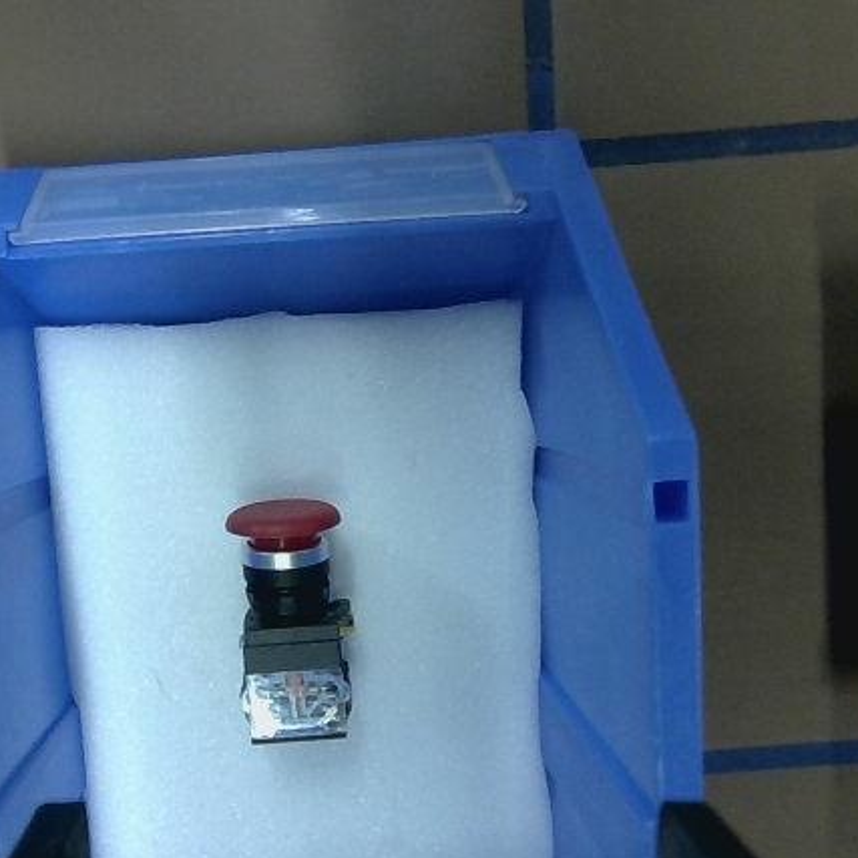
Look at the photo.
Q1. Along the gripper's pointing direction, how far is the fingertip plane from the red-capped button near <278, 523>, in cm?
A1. 14.1 centimetres.

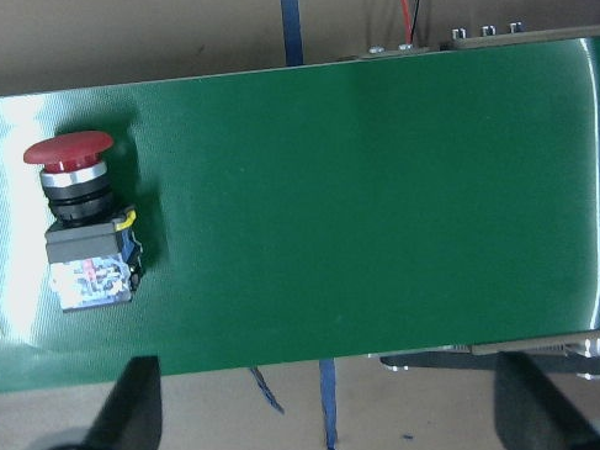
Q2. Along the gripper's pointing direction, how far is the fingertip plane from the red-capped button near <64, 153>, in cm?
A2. 10.4 centimetres.

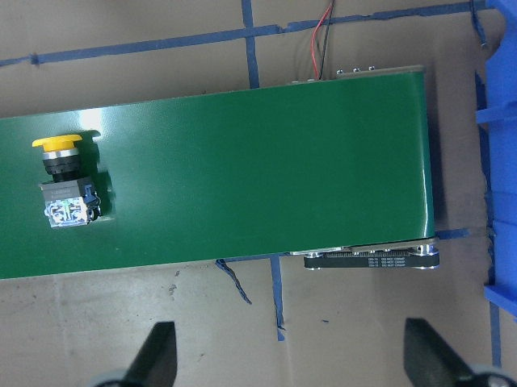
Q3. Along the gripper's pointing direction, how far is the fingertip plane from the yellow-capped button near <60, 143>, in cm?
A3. 18.0 centimetres.

